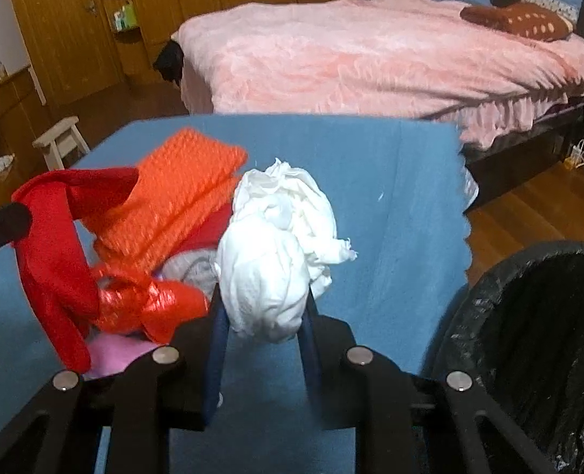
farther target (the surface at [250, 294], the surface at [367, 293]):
The surface at [367, 293].
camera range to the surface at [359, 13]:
129.4 cm.
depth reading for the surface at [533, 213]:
95.0 cm.
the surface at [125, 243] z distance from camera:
20.5 cm.
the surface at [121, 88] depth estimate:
283.1 cm.
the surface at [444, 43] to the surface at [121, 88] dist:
318.2 cm.
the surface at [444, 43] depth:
75.3 cm.
